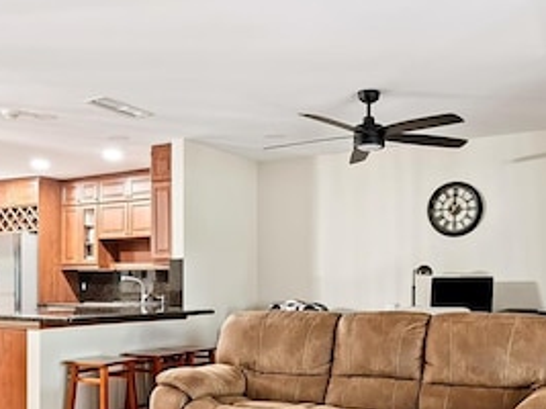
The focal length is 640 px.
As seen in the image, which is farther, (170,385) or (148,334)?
(148,334)

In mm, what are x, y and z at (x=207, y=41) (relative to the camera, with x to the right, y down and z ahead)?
(-353, -885, 3765)

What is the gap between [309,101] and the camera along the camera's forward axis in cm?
490

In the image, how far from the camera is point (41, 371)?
4.45 m

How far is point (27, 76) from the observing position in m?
4.36

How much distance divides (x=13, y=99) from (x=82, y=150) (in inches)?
70.2

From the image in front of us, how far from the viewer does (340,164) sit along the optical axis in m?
6.73

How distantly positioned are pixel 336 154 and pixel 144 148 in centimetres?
194

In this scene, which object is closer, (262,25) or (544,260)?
(262,25)

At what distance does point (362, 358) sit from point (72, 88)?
8.85 feet

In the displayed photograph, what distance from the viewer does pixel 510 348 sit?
3.29 m

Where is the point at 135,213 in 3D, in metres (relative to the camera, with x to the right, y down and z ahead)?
(-1.56, 0.14, 7.56)

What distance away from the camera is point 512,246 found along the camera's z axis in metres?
5.69

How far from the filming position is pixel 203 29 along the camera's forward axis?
358cm

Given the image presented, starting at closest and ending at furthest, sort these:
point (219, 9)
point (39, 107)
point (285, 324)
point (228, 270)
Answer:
1. point (219, 9)
2. point (285, 324)
3. point (39, 107)
4. point (228, 270)

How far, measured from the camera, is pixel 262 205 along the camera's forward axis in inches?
281

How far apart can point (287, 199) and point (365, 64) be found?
3.05 metres

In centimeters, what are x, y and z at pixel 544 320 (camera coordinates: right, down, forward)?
(148, 63, 333)

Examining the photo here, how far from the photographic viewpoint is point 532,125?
5503 mm

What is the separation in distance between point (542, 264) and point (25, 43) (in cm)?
438

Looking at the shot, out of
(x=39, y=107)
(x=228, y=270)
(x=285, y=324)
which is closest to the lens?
(x=285, y=324)

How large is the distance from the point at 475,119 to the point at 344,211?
1766mm
